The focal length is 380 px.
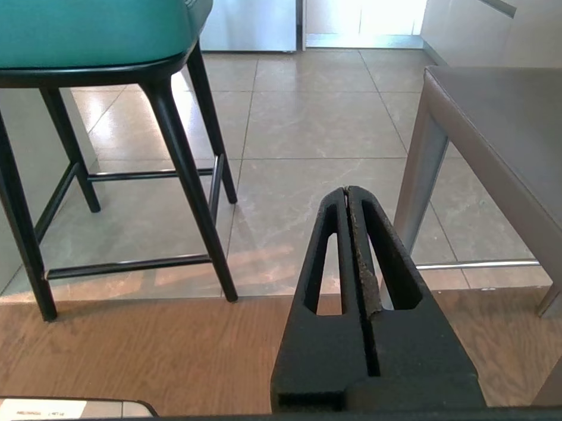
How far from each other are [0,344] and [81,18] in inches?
28.48

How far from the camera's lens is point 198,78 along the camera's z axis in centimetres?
90.6

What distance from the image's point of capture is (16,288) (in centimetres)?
97.4

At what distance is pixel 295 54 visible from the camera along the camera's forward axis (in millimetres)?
2297

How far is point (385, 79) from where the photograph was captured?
6.505 feet

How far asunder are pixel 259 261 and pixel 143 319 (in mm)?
306

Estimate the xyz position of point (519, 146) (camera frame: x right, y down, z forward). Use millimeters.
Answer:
(221, -59, 332)

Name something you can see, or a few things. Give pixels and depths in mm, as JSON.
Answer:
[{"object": "tiled floor", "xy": [315, 113], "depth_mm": 1689}]

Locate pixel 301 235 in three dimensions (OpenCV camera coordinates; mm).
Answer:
(61, 71, 1091)

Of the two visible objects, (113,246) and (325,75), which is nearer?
(113,246)

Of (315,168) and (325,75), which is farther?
(325,75)

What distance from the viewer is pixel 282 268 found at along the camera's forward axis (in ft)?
3.274

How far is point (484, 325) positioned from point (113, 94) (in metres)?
1.798

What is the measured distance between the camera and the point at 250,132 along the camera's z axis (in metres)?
1.562

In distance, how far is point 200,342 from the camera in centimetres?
84.5

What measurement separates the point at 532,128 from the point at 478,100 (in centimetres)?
7.5

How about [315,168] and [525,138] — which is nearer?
[525,138]

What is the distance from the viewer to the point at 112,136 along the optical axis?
1.541 m
